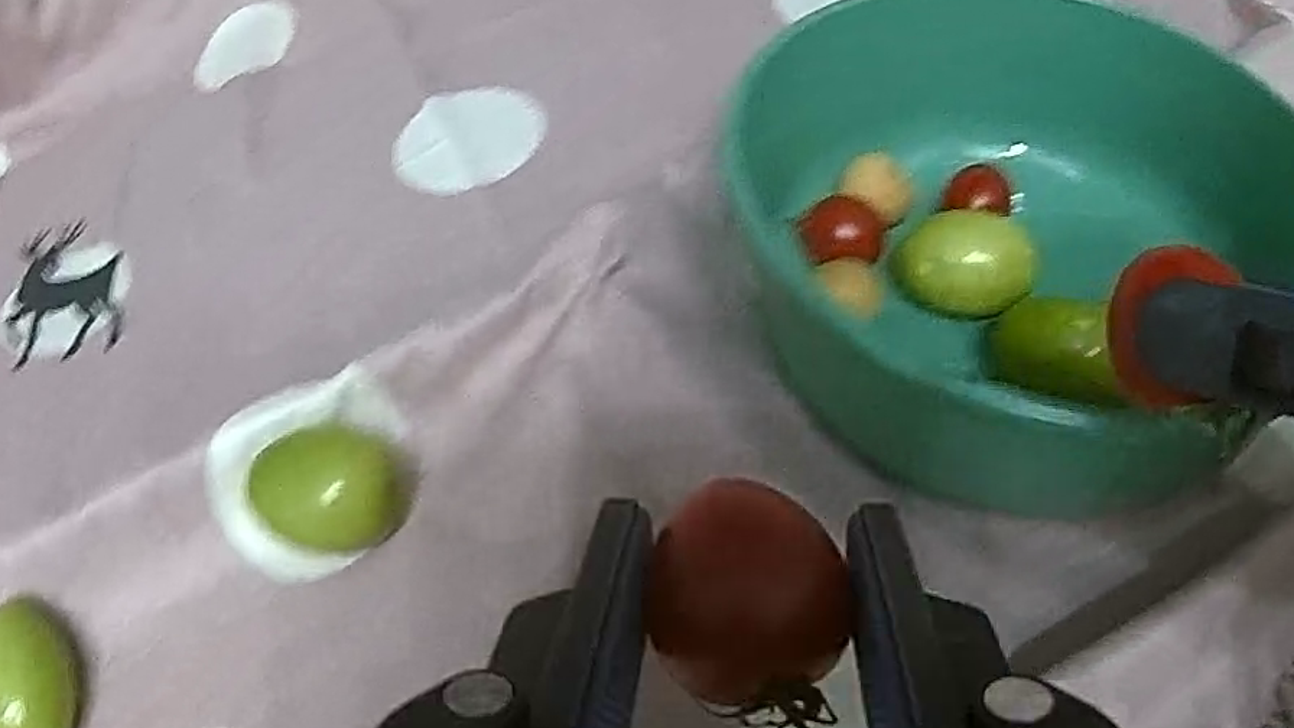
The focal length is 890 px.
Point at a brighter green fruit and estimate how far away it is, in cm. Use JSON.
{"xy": [969, 266], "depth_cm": 28.7}
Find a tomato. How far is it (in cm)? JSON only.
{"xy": [744, 585], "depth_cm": 10.7}
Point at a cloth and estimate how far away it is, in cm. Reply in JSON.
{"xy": [367, 64], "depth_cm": 40.6}
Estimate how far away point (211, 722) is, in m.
0.198
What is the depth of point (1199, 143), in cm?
31.0
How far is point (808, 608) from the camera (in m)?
0.108
